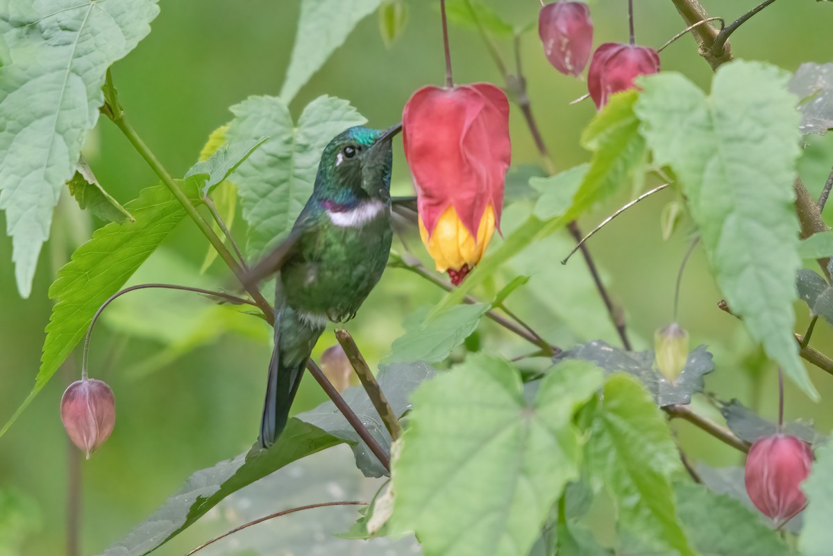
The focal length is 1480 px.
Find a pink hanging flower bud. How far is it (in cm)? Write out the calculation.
Position in the image: (457, 170)
Edges: (457, 87), (457, 281)
Span in the image = 281 − 87 = 194 px
Actual span ≈ 4.4 cm
Distance from the camera = focal length × actual span / span in the image = 1480 × 4.4 / 194 = 33.6 cm
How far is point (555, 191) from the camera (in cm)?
27.2
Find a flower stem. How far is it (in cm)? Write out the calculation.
Position in the image: (146, 287)
Edges: (84, 338), (249, 300)
Span in the image = √((249 − 84)² + (338 − 300)²) = 169 px
Actual span ≈ 3.8 cm
Distance from the camera = focal length × actual span / span in the image = 1480 × 3.8 / 169 = 33.3 cm
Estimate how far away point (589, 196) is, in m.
0.26
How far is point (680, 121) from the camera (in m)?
0.26
